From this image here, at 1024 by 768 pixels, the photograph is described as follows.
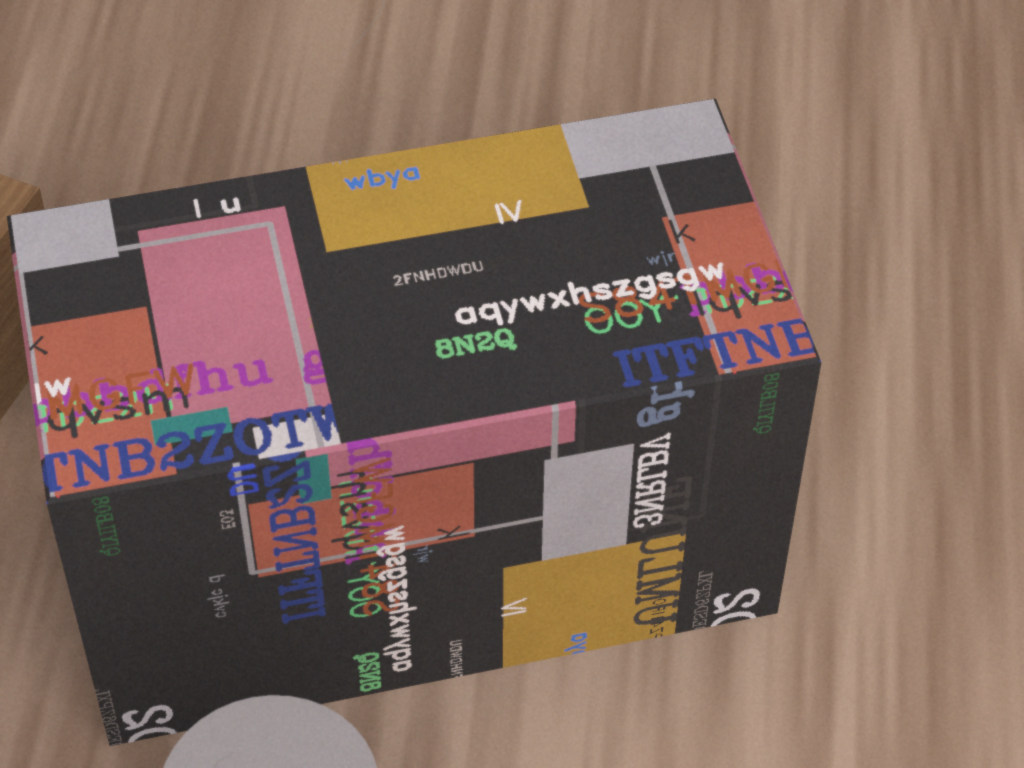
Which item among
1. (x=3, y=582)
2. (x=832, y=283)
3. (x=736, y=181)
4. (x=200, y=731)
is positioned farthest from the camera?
(x=832, y=283)

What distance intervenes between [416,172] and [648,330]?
54 mm

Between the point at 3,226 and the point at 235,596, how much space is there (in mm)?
100

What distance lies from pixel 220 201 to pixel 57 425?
2.16 inches

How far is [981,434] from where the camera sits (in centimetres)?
49.0

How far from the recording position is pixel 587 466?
408mm

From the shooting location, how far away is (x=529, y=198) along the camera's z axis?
1.383 feet

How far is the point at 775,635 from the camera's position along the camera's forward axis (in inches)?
18.12

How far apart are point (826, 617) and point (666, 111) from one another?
0.105 metres

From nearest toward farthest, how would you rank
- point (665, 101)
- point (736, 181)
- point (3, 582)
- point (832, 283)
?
1. point (736, 181)
2. point (3, 582)
3. point (832, 283)
4. point (665, 101)

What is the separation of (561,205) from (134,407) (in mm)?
84

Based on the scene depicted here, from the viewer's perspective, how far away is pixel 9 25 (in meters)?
0.563

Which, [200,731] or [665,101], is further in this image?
[665,101]

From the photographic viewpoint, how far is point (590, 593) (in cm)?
44.1

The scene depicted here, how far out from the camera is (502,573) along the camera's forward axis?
42.8 cm

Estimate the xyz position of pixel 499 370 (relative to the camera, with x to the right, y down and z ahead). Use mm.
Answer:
(-2, -2, 398)

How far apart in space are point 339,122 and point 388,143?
0.013 metres

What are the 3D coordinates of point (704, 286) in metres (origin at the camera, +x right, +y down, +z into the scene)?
(0.033, -0.017, 0.409)

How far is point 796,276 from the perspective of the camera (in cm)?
51.6

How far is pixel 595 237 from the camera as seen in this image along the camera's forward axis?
0.416 meters

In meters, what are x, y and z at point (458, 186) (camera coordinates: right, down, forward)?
(-0.010, -0.035, 0.423)
